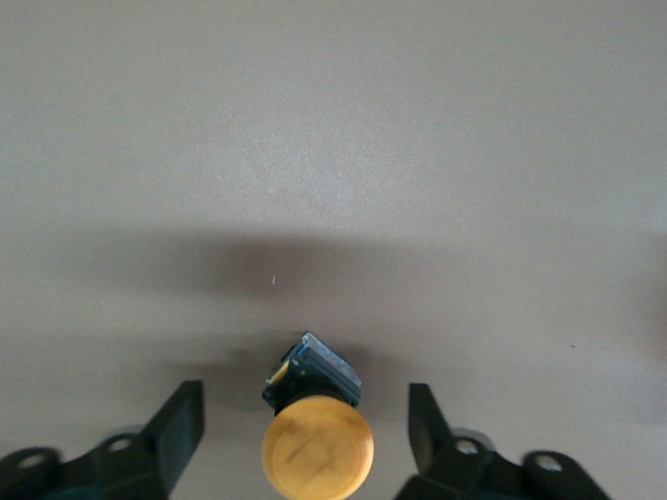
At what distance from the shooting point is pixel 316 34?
20.1 cm

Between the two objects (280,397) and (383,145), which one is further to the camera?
(383,145)

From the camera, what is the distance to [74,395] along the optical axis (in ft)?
0.67

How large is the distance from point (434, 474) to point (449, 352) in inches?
5.09

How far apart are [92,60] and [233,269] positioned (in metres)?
0.12

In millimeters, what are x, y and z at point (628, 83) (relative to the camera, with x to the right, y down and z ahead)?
(159, -91, 217)

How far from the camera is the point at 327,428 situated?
0.437ft

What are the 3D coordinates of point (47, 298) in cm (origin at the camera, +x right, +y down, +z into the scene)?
(-14.4, 2.3, 19.9)

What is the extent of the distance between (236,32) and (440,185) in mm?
128

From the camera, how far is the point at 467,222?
0.21 metres

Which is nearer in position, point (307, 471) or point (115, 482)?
point (115, 482)

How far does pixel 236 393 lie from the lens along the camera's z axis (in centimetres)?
21.1

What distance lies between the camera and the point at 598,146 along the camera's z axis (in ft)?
0.72

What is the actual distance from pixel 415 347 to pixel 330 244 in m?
0.07

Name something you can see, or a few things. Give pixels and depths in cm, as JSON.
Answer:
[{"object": "orange-yellow button", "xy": [315, 447], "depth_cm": 13.3}]

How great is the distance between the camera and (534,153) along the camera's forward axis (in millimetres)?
216

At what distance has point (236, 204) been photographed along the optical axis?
20.4 cm

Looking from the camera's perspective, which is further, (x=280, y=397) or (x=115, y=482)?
(x=280, y=397)
